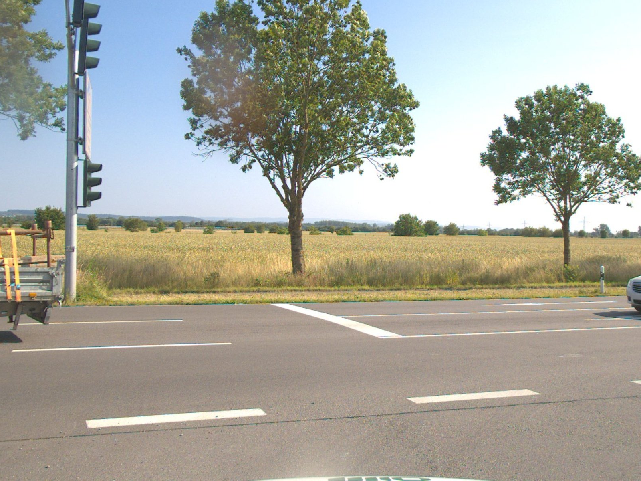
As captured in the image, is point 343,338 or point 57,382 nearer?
point 57,382

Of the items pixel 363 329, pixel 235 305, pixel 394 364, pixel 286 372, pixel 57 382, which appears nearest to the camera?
pixel 57 382

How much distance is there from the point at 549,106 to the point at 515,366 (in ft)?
85.7

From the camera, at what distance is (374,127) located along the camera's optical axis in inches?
1093

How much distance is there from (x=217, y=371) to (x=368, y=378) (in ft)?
5.89

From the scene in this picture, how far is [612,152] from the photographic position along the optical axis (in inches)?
1180

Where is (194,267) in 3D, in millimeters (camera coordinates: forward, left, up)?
(29635, 5694, -1160)

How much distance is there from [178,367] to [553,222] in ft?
94.8

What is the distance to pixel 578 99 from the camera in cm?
3159

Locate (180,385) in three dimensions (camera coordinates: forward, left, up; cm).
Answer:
(707, 151, -149)

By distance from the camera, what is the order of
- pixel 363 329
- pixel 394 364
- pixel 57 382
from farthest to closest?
pixel 363 329, pixel 394 364, pixel 57 382

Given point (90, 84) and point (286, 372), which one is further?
point (90, 84)

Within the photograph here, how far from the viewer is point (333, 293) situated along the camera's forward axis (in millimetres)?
23117

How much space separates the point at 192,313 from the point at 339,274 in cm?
1467

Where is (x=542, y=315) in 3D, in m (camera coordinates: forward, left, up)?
(14.57, -5.05, -1.63)

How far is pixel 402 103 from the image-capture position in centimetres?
2848

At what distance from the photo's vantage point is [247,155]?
27192mm

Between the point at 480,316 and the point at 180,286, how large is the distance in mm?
14630

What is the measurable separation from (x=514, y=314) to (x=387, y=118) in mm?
13477

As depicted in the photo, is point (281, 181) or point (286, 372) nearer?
point (286, 372)

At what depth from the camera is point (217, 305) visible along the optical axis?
17.1 meters

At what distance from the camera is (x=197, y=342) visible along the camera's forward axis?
10.1m

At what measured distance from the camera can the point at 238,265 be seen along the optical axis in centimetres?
3113
